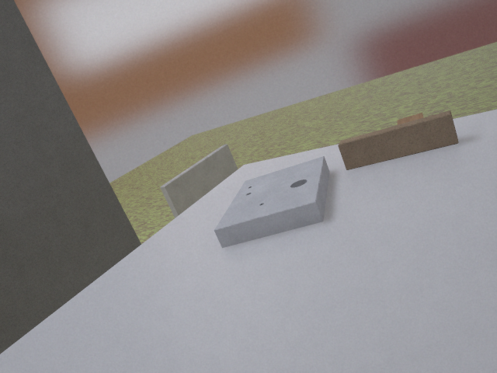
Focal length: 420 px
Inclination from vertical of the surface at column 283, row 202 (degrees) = 90
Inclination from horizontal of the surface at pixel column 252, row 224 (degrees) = 90
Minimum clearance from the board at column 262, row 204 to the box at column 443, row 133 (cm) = 1.8
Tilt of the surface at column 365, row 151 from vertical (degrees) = 0
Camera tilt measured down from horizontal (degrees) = 16
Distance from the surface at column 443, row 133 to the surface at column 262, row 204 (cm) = 17.4
